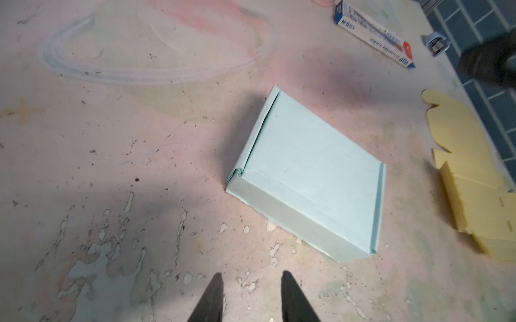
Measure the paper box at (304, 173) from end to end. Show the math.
True span ≈ 15.7 cm
Opposite edges: (249, 137), (380, 223)
Span in pixels = √((380 - 249)² + (223 - 137)²) = 157 px
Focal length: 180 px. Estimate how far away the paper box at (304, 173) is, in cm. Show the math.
Distance = focal length · true span / span in pixels = 180 · 15.7 / 157 = 18.0 cm
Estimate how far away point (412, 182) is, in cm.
29.1
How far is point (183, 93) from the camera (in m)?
0.20
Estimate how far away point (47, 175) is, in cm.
14.1
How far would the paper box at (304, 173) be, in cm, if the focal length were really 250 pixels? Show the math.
Distance = focal length · true span / span in pixels = 250 · 15.7 / 157 = 25.0 cm
